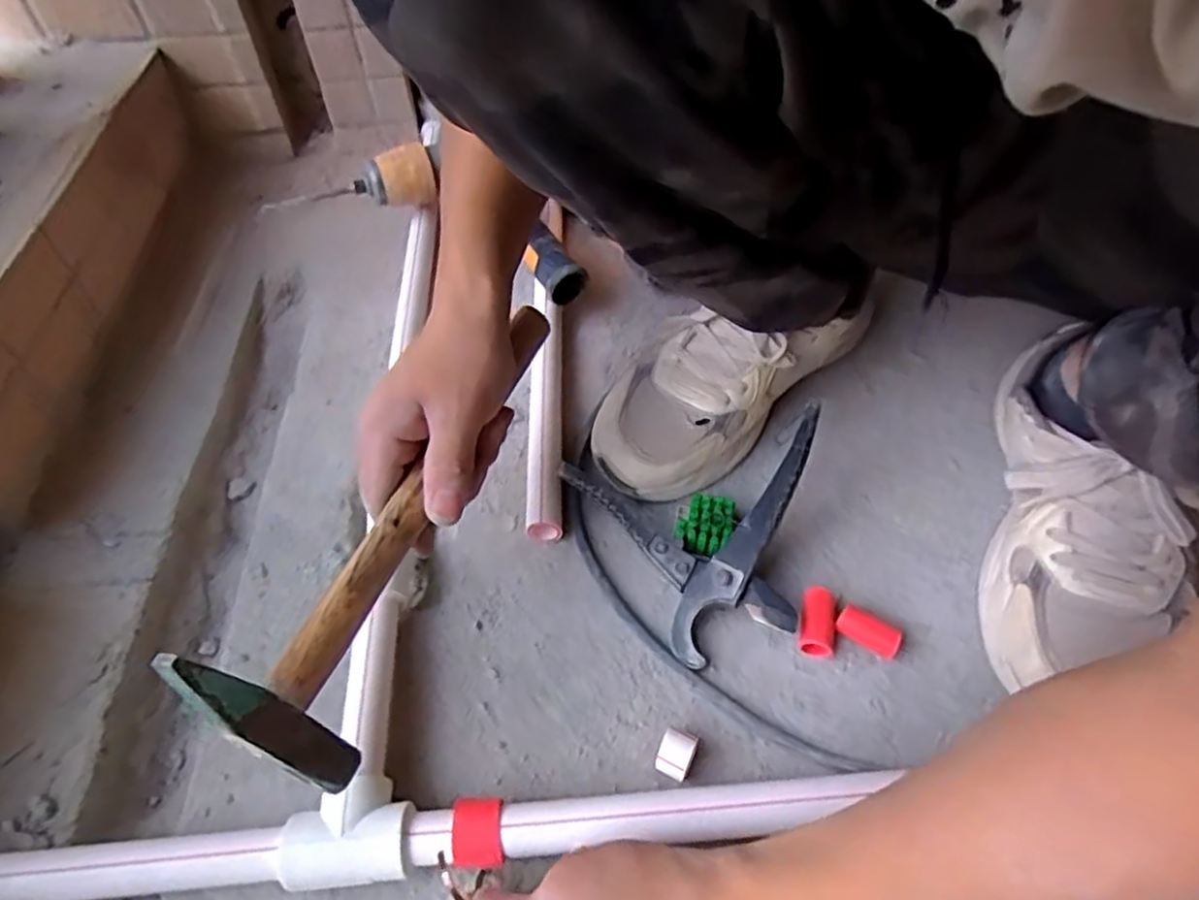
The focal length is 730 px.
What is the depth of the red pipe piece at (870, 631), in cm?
45.9
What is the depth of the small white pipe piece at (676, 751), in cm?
41.1
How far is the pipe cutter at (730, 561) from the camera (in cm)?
47.7
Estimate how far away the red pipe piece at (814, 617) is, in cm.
46.6
